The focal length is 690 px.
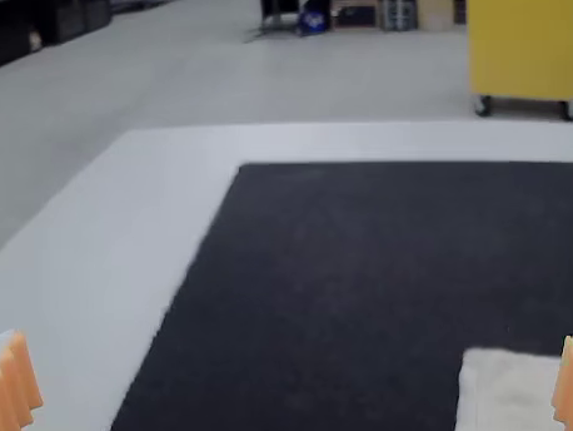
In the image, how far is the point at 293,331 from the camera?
54.2 centimetres

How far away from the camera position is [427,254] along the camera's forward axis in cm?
64.6

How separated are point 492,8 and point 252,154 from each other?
10.846ft

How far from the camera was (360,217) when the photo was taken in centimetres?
74.1

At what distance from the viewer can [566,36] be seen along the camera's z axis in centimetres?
369.5

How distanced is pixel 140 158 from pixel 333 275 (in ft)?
1.57

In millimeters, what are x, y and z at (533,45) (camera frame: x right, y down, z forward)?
(1475, -1029, 3800)

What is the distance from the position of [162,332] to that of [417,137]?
58.2 centimetres

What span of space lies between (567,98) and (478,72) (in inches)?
22.85

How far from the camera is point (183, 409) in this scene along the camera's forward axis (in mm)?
458

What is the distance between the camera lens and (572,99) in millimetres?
3838

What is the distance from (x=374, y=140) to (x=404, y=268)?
0.41 metres

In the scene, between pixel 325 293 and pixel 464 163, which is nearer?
pixel 325 293

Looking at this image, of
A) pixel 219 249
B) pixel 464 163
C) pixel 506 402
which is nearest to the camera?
pixel 506 402

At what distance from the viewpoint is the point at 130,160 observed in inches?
39.30

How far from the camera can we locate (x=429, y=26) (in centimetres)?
651.6

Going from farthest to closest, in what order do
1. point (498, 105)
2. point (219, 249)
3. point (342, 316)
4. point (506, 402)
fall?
point (498, 105) → point (219, 249) → point (342, 316) → point (506, 402)

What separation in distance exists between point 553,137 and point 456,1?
19.357ft

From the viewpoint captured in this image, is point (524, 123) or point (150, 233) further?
point (524, 123)

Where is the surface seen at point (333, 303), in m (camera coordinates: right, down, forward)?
(0.039, 0.074, 0.578)

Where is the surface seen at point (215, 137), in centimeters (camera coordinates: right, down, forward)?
(-11.1, -12.2, 107.4)

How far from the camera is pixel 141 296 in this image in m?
0.61

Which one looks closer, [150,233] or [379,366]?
[379,366]
